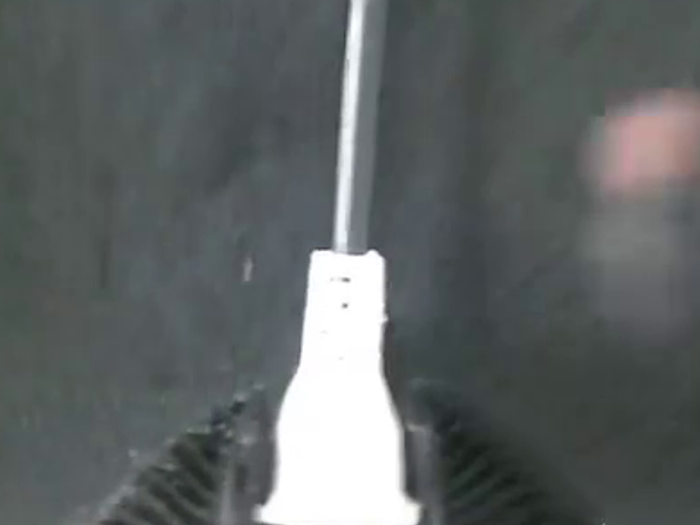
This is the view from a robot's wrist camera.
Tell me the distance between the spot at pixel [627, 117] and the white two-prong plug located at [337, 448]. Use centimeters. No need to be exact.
7
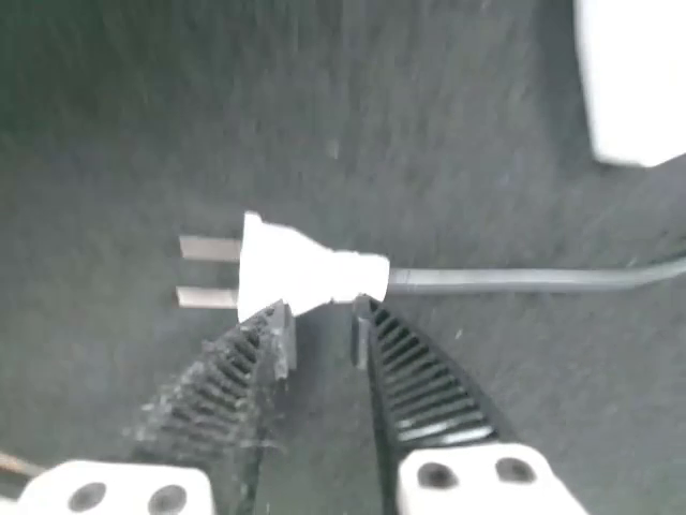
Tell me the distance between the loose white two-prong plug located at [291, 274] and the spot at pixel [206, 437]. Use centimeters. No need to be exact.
5
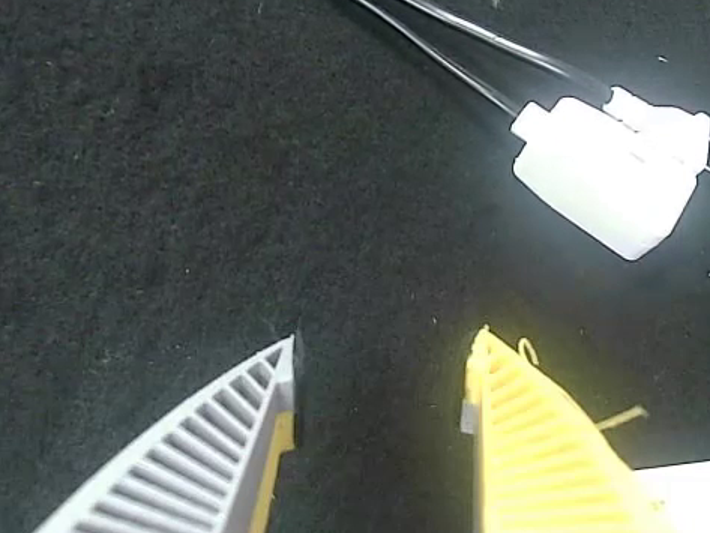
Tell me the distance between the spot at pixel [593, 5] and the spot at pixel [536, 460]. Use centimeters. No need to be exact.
21
